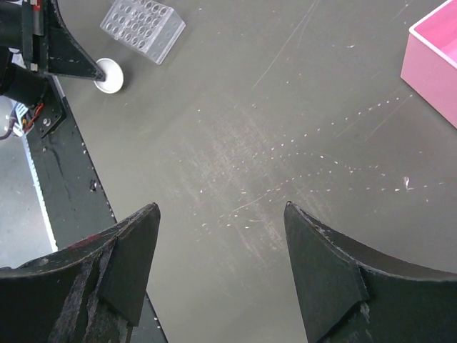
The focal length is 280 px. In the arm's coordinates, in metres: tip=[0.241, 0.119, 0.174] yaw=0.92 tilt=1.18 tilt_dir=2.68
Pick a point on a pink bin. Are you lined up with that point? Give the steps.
Pink bin: pixel (429, 71)
Going straight down, the gripper lands at: (286, 231)
Gap right in the picture ≈ 0.137 m
Gap up in the picture ≈ 0.123 m
Picture right, in the arm's axes = (cos(yaw), sin(yaw)) = (cos(0.92), sin(0.92)) = (0.606, 0.796)
Picture up, in the arm's axes = (-sin(yaw), cos(yaw)) = (-0.796, 0.606)
Move = gap right × picture right + gap up × picture up = 0.137 × (0.606, 0.796) + 0.123 × (-0.796, 0.606) = (-0.015, 0.184) m
Goal = tip + move = (0.241, 0.119) + (-0.015, 0.184) = (0.226, 0.303) m
Distance to move = √((-0.015)² + 0.184²) = 0.185 m
Lined up (within 0.02 m)? 0.185 ≥ 0.02, so no
